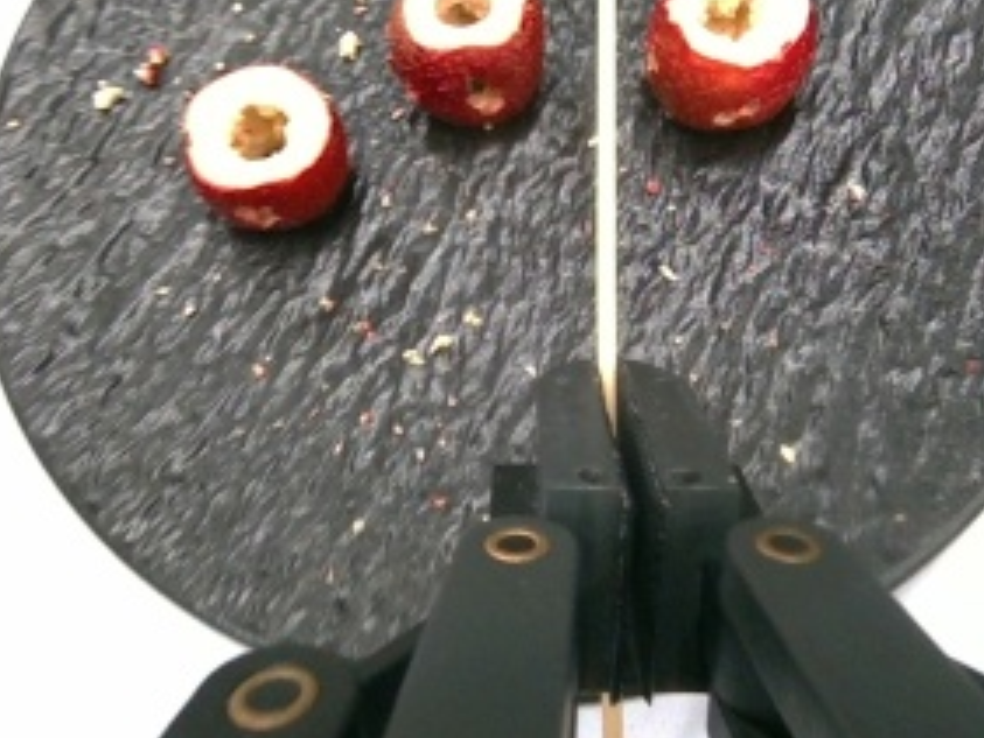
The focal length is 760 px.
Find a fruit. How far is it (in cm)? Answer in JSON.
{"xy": [733, 29], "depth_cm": 13.7}
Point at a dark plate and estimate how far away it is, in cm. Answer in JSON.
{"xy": [866, 246], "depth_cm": 13.9}
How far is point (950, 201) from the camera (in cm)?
13.7
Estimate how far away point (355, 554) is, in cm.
12.4
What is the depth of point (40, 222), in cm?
14.3
